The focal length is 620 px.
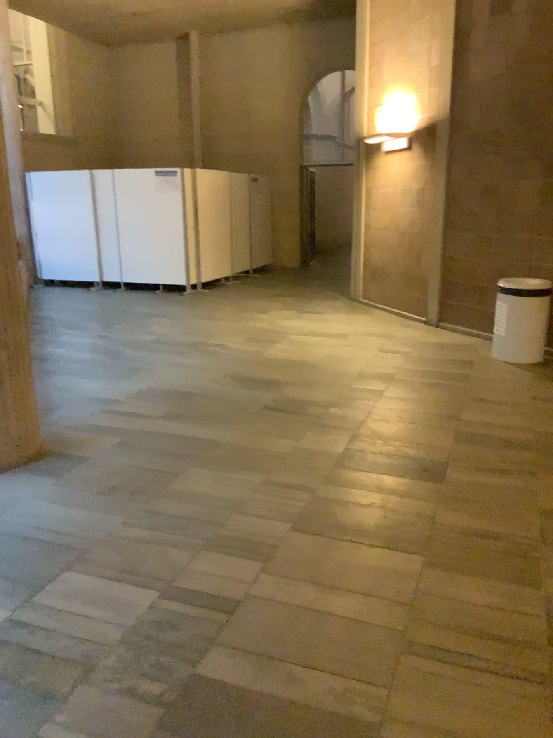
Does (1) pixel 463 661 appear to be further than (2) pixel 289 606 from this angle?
No

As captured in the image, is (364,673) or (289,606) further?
(289,606)

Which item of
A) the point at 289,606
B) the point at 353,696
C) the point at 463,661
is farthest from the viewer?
the point at 289,606

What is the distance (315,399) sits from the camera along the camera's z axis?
180 inches

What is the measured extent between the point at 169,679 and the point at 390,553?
3.52 feet

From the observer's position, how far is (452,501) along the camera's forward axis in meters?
3.07

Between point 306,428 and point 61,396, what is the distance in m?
1.90

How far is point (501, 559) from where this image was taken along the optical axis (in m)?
2.56

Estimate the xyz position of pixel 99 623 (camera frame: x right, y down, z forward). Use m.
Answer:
(-0.62, 0.90, 2.19)

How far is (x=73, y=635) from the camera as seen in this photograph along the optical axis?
2137 millimetres

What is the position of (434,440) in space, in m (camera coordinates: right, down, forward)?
(0.98, 0.44, 3.85)

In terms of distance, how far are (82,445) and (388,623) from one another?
89.0 inches

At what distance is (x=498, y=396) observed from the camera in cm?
465

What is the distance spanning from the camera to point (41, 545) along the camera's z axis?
270 cm

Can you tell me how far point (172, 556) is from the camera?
2.60 meters

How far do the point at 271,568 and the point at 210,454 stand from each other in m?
1.21

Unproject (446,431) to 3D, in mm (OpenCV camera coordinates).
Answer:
(1090, 401, 3985)

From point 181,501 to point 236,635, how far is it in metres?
1.04

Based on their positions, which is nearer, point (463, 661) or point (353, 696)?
point (353, 696)

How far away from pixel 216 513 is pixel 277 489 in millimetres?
380

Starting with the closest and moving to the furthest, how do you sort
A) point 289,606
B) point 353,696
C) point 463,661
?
1. point 353,696
2. point 463,661
3. point 289,606

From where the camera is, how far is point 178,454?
3631 mm

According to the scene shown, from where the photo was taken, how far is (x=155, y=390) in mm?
4768
